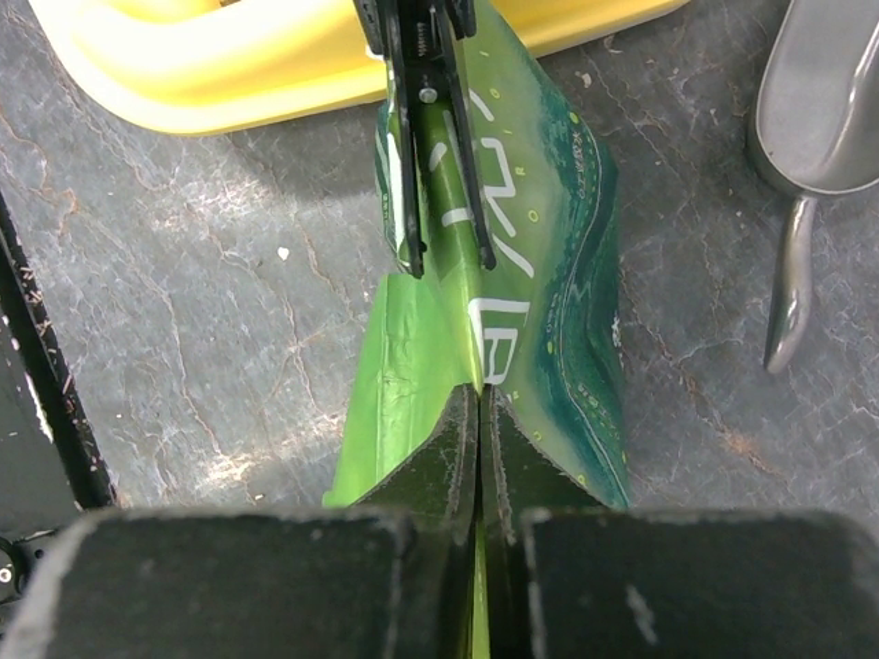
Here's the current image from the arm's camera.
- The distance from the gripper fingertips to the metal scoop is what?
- Something like 311 millimetres.
